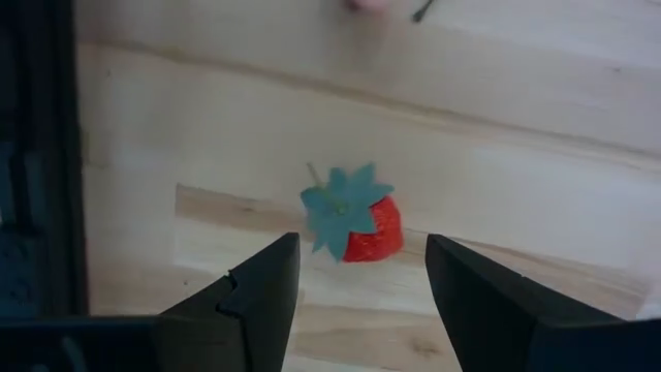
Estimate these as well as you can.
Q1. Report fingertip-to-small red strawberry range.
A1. 4.2 cm

